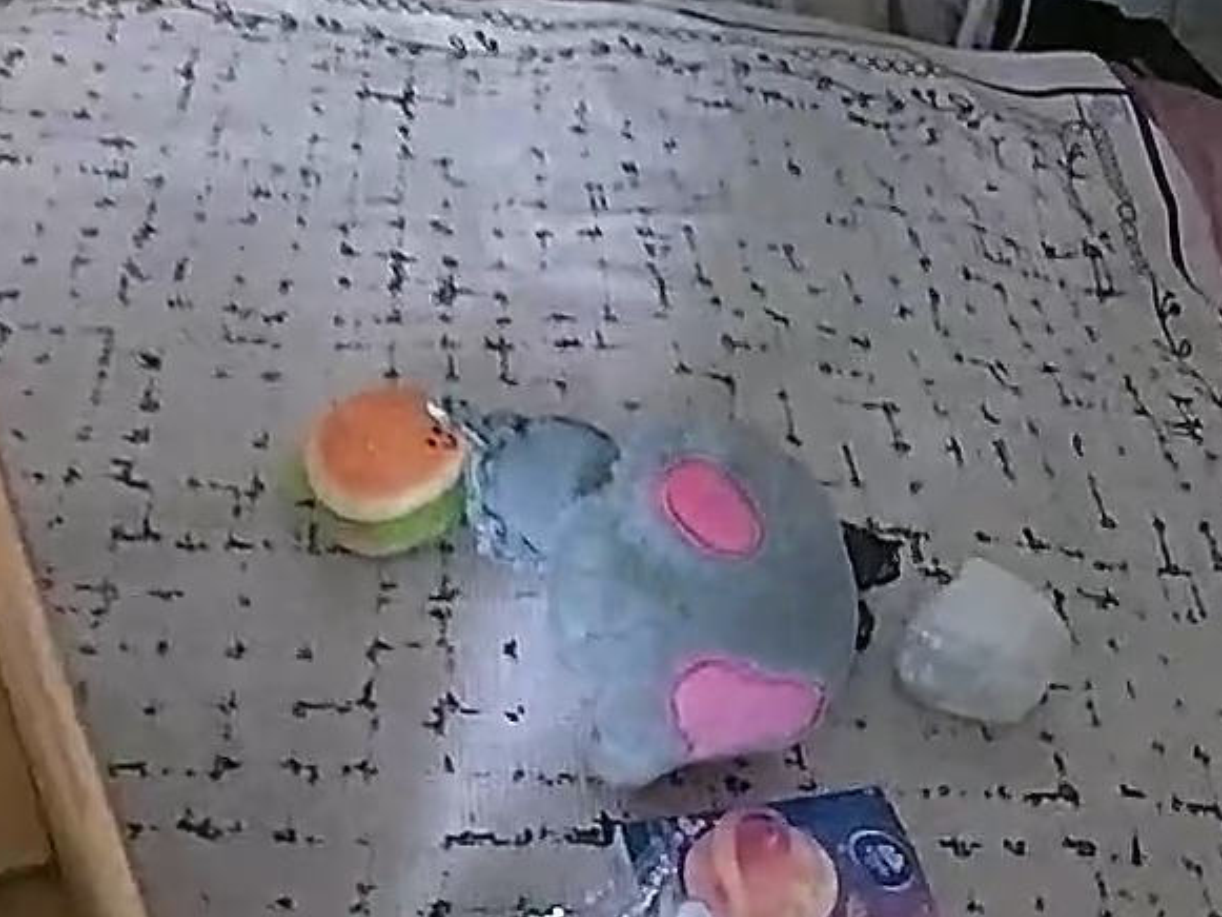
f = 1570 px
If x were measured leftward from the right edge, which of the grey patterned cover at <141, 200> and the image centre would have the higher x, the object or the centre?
The object
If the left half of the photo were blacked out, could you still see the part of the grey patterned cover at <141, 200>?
No
